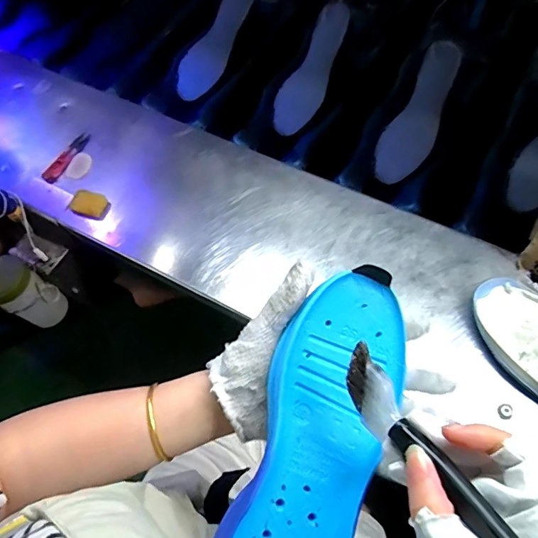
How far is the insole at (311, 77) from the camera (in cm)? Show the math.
Edges: (347, 7), (279, 134)
True size ~ 24.1 cm
Apparent size = sqrt((347 - 279)**2 + (134 - 7)**2) = 144 px
Focal length ~ 450 px
Distance = focal length * true size / apparent size = 450 * 24.1 / 144 = 75.3 cm
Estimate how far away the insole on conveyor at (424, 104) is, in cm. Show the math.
Edges: (458, 46), (383, 183)
True size ~ 23.8 cm
Apparent size = sqrt((458 - 383)**2 + (183 - 46)**2) = 156 px
Distance = focal length * true size / apparent size = 450 * 23.8 / 156 = 68.7 cm
